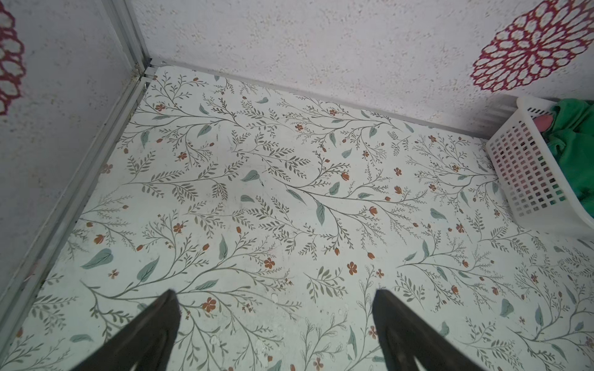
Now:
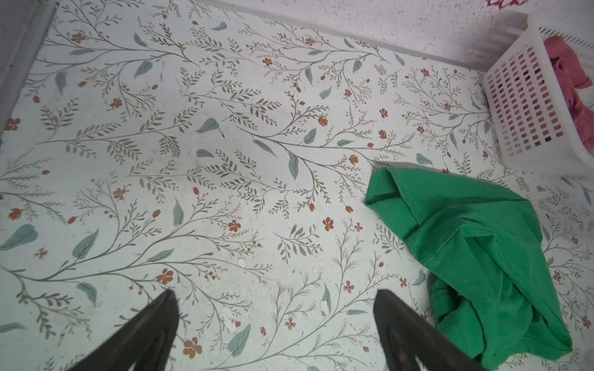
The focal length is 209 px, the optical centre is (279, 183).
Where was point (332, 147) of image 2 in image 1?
[353, 199]
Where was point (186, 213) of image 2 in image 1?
[229, 249]
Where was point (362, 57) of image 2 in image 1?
[377, 125]
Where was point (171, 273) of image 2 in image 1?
[214, 301]
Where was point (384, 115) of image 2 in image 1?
[398, 173]
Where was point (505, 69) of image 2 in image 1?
[504, 139]
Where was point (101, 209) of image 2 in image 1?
[163, 240]
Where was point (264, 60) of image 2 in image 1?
[296, 126]
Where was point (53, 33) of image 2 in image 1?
[143, 104]
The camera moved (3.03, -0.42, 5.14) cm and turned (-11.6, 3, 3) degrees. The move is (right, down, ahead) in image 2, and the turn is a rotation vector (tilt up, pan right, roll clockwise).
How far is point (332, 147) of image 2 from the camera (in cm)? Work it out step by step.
Same point in image 1: (353, 199)
Lens distortion: small
Without the rotation = (353, 199) rotated by (11.6, -3, -3) degrees = (341, 153)
Shift in x = 341 - 332 = 9 px, too small to triangulate
Depth ~ 32.2 cm
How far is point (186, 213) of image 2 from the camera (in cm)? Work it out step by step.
Same point in image 1: (229, 249)
Lens distortion: small
Without the rotation = (229, 249) rotated by (11.6, -3, -3) degrees = (222, 208)
Shift in x = 222 - 186 = 36 px
Pixels from centre = 222 - 279 = -57 px
Depth = (focal length * move right - pixels from centre * move ahead) / shift = (209 * 3.03 - (-57) * 5.14) / 36 = (633.27 - (-292.98)) / 36 = 926.25 / 36 = 25.7 cm
